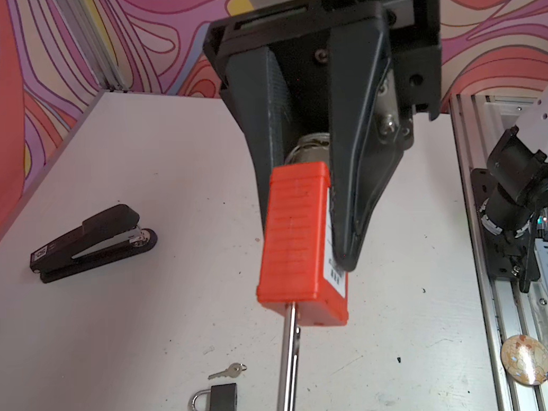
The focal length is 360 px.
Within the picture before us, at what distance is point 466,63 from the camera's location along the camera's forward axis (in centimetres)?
66.5

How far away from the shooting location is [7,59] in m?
0.67

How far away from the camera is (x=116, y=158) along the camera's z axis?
2.270ft

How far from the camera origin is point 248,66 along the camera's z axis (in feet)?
0.49

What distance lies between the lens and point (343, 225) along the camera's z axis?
11.9cm

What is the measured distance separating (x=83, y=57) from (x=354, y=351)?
76.1cm

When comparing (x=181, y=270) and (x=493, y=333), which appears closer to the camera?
(x=493, y=333)

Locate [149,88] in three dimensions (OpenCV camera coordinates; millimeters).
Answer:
(-271, -240, 885)

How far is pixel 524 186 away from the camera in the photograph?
1.312 ft

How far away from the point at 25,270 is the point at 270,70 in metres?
0.56

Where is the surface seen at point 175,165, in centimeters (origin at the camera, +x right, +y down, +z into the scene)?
(-16.5, -6.1, 66.5)

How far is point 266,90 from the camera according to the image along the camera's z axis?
0.470 ft

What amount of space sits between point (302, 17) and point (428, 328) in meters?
0.40

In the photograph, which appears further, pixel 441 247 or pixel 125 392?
pixel 441 247

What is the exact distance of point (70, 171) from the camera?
684 mm

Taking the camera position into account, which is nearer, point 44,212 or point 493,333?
point 493,333

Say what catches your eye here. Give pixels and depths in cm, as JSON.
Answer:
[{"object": "black stapler", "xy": [91, 244], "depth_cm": 52.8}]

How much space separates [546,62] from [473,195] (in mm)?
320
